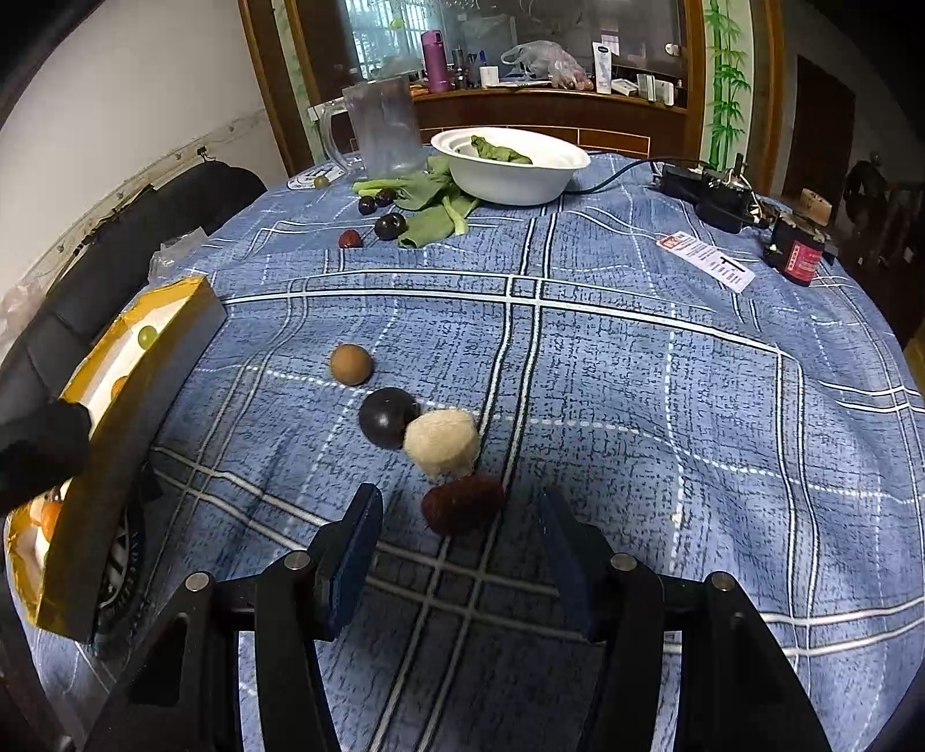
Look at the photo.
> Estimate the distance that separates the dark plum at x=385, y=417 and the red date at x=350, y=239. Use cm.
About 20.1 cm.
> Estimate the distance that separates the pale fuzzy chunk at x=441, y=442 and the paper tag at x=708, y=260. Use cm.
About 26.7 cm.
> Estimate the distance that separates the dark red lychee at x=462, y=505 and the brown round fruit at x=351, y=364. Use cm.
About 9.3 cm.
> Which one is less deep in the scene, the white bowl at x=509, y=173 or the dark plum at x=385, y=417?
The dark plum.
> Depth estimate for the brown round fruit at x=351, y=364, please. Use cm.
About 17.2 cm.
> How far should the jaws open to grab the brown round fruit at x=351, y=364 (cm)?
About 2.4 cm.
